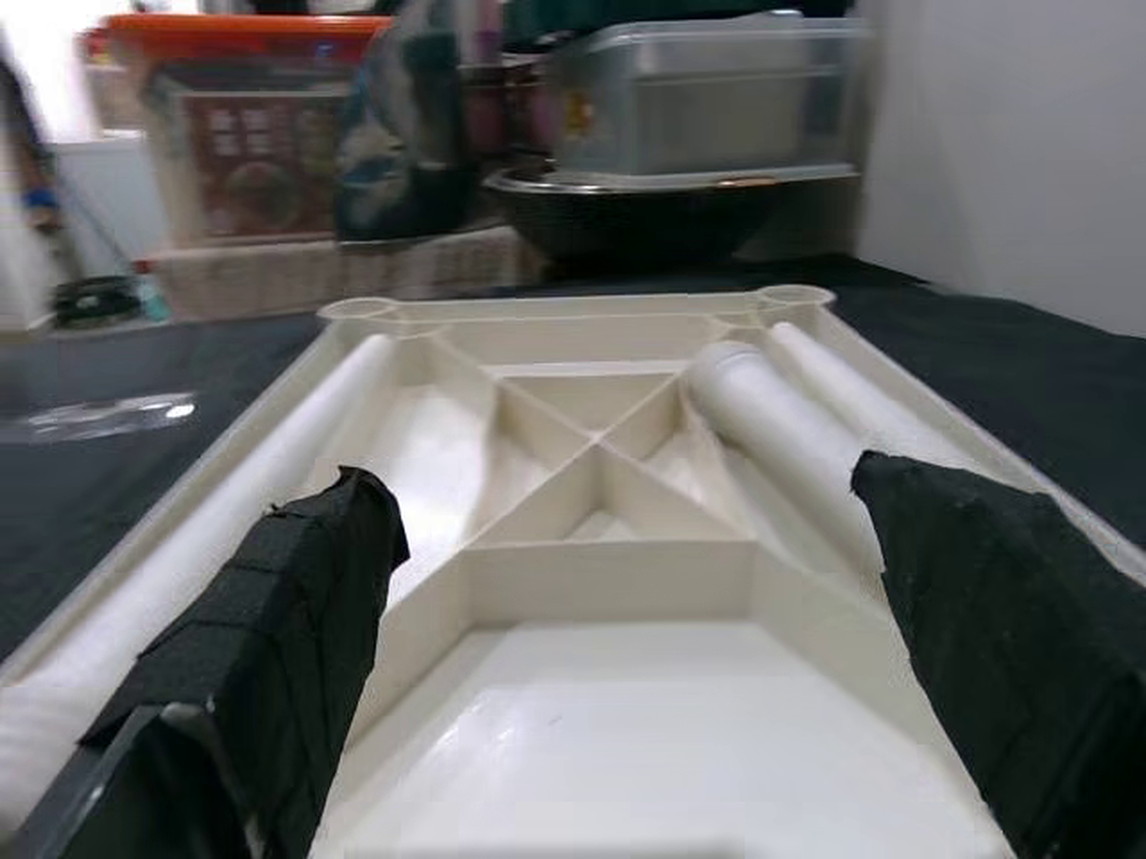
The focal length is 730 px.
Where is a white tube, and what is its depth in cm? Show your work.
Position in the image: (794, 439)
Edge pixels: (776, 476), (833, 417)
Apparent span = √((833 − 776)² + (476 − 417)²) = 82 px
True span ≈ 3.5 cm
Depth = focal length × true span / apparent span = 730 × 3.5 / 82 = 31.2 cm
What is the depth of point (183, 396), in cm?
44.9
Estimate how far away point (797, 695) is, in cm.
20.5
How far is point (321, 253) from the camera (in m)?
0.952
